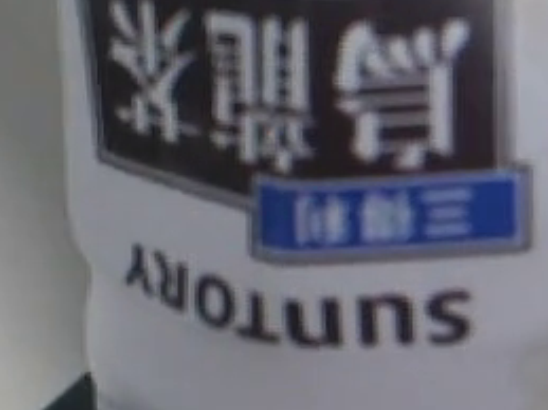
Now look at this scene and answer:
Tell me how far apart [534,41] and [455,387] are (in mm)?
27

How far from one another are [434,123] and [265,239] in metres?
0.015

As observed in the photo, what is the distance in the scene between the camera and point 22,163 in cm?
14.6

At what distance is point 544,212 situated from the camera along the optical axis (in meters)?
0.075

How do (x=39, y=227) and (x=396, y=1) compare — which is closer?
(x=396, y=1)

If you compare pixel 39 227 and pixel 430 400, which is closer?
pixel 430 400

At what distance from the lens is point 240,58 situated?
0.072 metres

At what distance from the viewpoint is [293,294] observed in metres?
0.077

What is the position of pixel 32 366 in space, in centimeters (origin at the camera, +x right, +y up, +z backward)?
(-3.4, -2.3, -15.8)

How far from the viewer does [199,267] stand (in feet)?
0.261

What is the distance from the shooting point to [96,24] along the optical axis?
0.079 metres

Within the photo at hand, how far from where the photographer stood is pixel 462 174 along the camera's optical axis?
73mm

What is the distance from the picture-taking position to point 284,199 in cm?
7.5

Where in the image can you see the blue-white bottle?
(400, 210)

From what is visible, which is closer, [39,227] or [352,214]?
[352,214]

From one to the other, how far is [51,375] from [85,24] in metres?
0.088

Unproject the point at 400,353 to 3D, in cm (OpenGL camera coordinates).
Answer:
(0.9, -1.1, -7.7)
